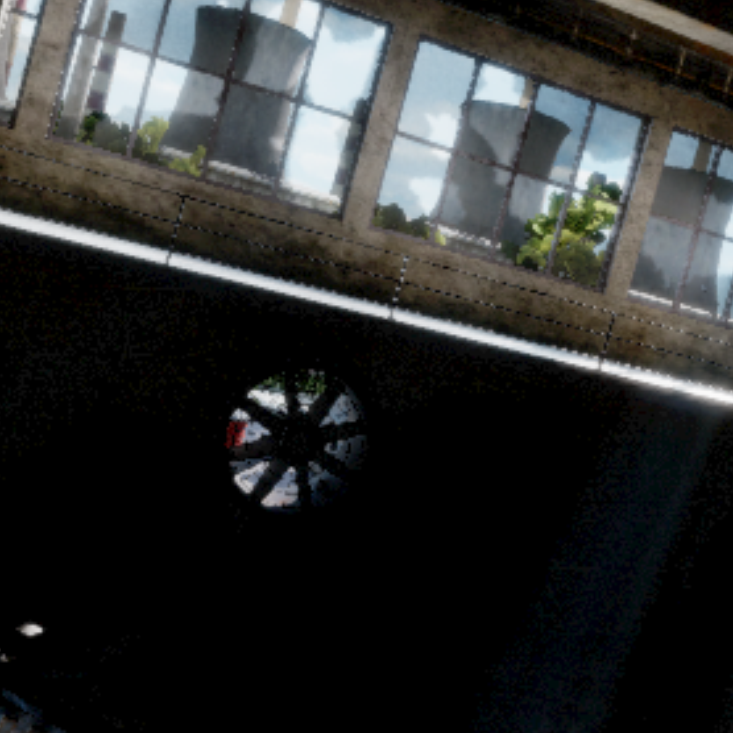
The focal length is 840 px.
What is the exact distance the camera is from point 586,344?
40.3 feet

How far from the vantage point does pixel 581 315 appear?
12.2 m

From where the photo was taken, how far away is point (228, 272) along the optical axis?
8.99 m

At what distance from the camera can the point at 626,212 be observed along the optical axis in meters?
12.1

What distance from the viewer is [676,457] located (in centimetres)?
1319

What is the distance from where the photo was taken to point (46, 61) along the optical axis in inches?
366

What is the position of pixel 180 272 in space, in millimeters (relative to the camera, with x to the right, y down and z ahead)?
(-1755, -925, 7840)

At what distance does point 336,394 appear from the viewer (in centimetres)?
1123

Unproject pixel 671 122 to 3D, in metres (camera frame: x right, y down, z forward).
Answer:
(4.39, -3.59, 11.99)

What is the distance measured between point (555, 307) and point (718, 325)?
289 centimetres

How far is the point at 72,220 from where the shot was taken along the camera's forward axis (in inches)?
384

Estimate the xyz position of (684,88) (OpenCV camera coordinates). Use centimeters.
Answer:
(454, -405, 1184)

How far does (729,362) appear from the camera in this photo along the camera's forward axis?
13.1 m
